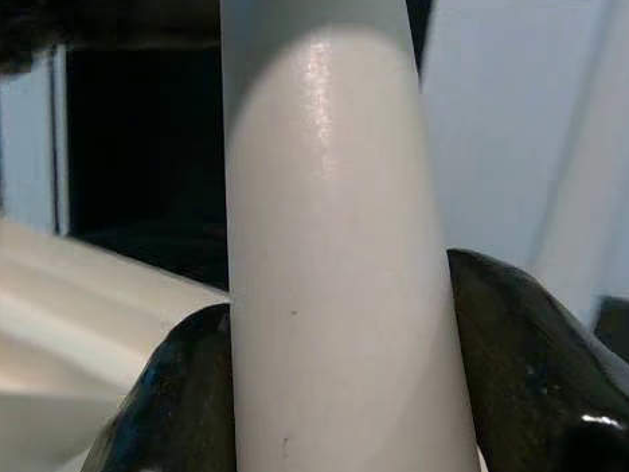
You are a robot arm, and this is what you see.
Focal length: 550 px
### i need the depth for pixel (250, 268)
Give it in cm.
7.7 centimetres

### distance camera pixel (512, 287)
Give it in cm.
7.5 centimetres

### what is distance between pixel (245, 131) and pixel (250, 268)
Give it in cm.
2.1 centimetres

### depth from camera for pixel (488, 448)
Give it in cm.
7.3 centimetres

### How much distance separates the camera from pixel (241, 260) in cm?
7.9 centimetres

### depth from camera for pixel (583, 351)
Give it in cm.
6.4 centimetres

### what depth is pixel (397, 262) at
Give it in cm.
7.5 centimetres

